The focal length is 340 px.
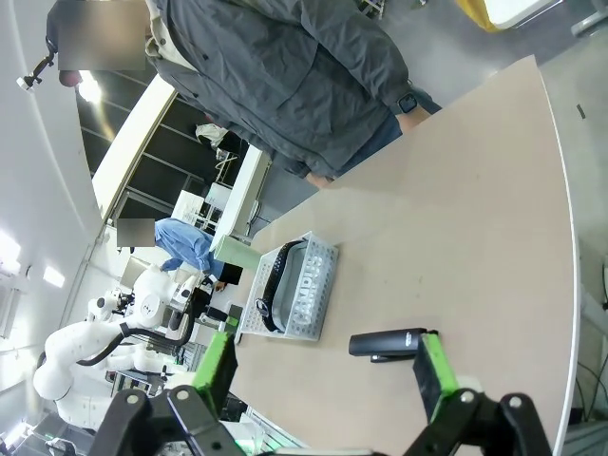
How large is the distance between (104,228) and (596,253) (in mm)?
6030

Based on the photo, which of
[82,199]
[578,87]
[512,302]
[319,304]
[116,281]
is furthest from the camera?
[116,281]

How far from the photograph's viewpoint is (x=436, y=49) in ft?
7.171

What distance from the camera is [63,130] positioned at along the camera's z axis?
2.484 m

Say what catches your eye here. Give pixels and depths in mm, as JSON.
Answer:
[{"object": "black stapler", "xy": [386, 344], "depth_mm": 407}]

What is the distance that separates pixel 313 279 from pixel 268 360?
283 mm

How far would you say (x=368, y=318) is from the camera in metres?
0.526

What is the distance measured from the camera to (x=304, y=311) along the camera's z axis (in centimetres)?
63.0

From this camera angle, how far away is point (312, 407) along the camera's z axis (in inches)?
21.94

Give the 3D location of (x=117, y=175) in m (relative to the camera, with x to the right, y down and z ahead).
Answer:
(-3.116, -0.975, 5.096)

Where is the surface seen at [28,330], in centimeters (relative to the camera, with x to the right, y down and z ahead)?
(-321.6, 112.9, 298.0)

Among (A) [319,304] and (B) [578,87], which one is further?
(B) [578,87]

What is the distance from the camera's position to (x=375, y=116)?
73.6 cm

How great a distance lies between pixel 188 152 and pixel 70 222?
8.321ft

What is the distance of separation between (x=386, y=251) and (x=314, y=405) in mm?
297

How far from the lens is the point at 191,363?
238.8 centimetres

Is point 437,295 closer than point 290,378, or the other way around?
point 437,295

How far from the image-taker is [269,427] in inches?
36.68
